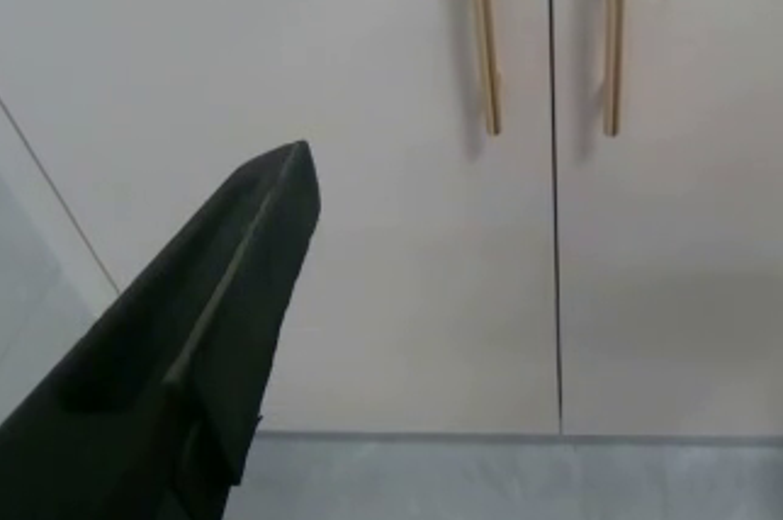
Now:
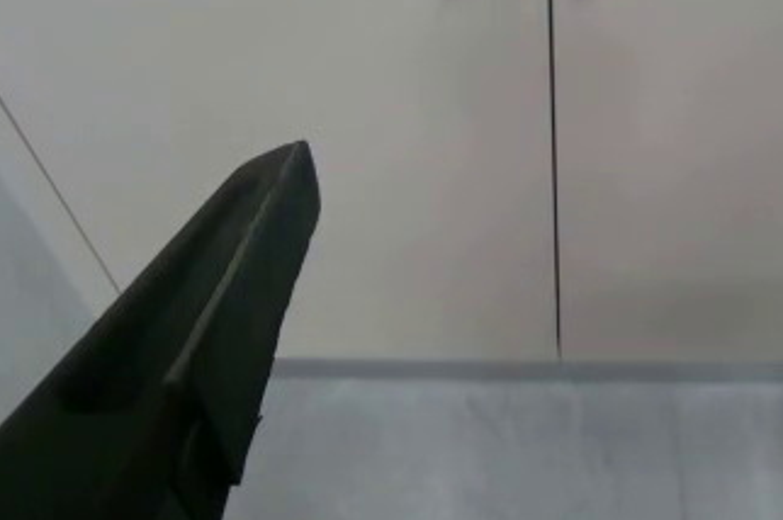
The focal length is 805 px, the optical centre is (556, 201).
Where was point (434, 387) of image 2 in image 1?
[446, 448]
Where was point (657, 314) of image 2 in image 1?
[647, 397]
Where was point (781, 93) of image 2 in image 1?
[751, 231]
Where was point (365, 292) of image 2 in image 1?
[389, 378]
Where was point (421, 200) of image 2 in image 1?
[440, 309]
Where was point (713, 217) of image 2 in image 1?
[695, 323]
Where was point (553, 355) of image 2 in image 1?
[552, 429]
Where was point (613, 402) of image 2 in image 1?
[609, 463]
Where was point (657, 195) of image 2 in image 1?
[646, 306]
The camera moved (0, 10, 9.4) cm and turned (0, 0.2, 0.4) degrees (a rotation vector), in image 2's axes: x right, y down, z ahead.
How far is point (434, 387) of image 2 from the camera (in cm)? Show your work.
Same point in image 1: (446, 448)
Lens distortion: small
Without the rotation = (446, 448) rotated by (0, -0.2, -0.4) degrees = (445, 449)
Shift in y = 449 − 387 = 62 px
Pixels from centre = 449 − 201 = 248 px
Depth = (focal length × move down − pixels from centre × move ahead) ÷ shift = (805 × 10 − 248 × 9.4) ÷ 62 = (8050 − 2331.2) ÷ 62 = 5718.8 ÷ 62 = 92.2 cm
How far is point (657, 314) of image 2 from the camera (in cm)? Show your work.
Same point in image 1: (647, 397)
Lens distortion: small
Without the rotation = (647, 397) rotated by (0, -0.2, -0.4) degrees = (646, 396)
Shift in y = 396 − 314 = 82 px
Pixels from centre = 396 − 201 = 195 px
Depth = (focal length × move down − pixels from centre × move ahead) ÷ shift = (805 × 10 − 195 × 9.4) ÷ 82 = (8050 − 1833) ÷ 82 = 6217 ÷ 82 = 75.8 cm
